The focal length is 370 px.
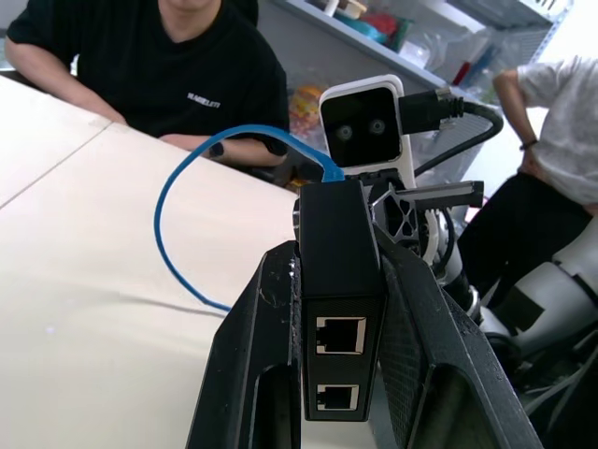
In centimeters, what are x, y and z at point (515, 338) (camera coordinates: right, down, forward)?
(19.5, 10.0, 32.9)

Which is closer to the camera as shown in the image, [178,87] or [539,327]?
[539,327]

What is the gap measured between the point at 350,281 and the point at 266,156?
0.863 m

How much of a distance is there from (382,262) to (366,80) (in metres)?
0.151

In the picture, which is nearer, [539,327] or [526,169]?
[539,327]

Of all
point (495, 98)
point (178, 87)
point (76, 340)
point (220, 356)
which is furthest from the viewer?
point (495, 98)

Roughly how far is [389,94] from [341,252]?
13.8cm

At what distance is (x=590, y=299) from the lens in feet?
1.004

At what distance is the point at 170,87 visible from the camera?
0.821m

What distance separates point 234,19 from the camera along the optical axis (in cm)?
83.6

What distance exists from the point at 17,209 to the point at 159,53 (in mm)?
603

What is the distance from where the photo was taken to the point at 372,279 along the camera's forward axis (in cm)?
7.8

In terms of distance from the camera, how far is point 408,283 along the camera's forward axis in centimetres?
7.0

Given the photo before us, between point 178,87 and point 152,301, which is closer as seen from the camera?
point 152,301

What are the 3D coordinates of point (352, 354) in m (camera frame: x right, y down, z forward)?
(0.012, 0.029, 0.085)

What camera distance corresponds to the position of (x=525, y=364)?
0.333m

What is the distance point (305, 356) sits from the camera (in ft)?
0.282

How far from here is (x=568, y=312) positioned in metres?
0.311

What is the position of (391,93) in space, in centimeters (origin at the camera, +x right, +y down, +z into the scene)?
(4.9, -7.1, 19.4)

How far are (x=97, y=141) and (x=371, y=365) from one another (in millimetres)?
568

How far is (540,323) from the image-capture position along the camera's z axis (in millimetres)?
320

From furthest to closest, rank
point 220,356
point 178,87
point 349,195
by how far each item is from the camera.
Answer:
1. point 178,87
2. point 349,195
3. point 220,356

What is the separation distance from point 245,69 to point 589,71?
3.024 ft
